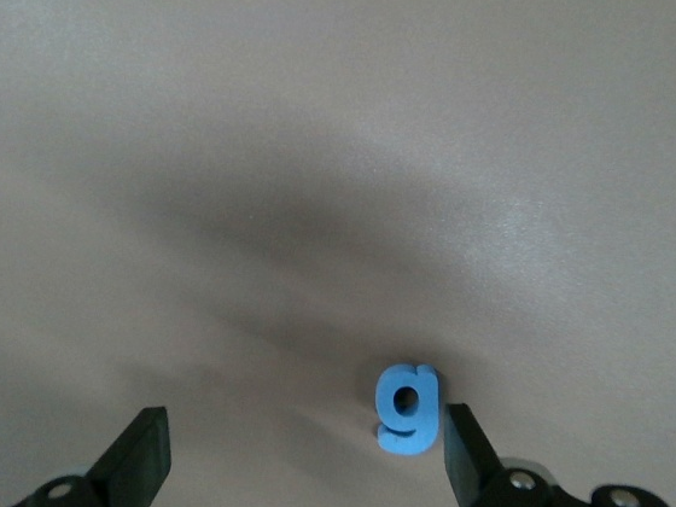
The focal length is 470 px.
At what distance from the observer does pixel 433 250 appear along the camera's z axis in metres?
0.180

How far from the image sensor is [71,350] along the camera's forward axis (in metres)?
0.196

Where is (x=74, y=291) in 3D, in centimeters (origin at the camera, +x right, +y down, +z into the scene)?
(-11.0, 1.6, 19.4)

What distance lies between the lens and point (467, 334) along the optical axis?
0.181m

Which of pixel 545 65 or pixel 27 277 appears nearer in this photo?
pixel 545 65

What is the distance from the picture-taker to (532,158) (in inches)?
6.83

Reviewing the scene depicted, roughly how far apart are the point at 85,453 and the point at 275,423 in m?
0.085

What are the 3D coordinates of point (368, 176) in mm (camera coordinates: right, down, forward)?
(12, -30, 179)

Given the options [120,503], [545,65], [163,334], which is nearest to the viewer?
[120,503]

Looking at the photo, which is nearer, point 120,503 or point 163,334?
point 120,503

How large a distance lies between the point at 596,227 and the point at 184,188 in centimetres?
16.0

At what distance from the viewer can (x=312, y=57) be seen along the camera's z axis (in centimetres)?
17.7

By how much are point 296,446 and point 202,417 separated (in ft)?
0.133

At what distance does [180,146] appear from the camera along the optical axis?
0.605ft

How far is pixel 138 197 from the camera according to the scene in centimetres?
18.8

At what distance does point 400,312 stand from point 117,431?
0.424 ft

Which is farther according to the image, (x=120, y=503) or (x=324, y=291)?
(x=324, y=291)

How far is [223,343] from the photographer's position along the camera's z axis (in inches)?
7.49

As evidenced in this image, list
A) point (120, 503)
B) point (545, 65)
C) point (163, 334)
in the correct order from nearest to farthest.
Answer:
point (120, 503) < point (545, 65) < point (163, 334)

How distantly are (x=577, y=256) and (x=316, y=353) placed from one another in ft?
0.350

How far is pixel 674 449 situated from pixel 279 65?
21.1 cm

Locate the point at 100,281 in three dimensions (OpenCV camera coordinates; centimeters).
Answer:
(-9.8, 1.2, 19.3)

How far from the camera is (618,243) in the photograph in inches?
6.83
